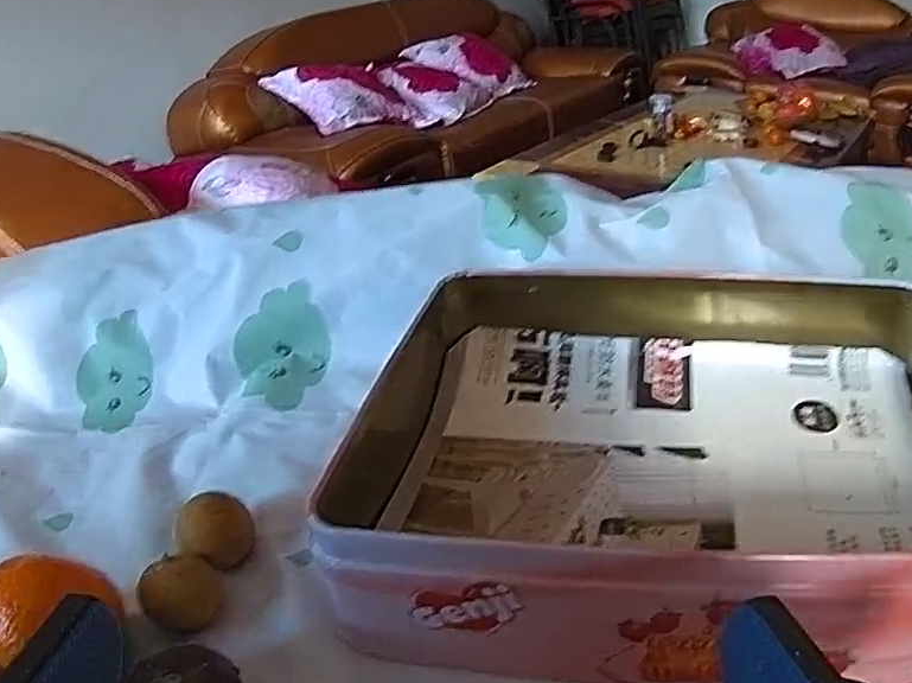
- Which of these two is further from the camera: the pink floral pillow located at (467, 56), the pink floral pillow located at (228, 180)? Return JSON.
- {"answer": "pink floral pillow located at (467, 56)"}
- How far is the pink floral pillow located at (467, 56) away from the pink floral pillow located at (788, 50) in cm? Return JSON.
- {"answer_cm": 153.1}
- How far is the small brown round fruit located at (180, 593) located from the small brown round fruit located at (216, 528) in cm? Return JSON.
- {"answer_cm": 2.8}
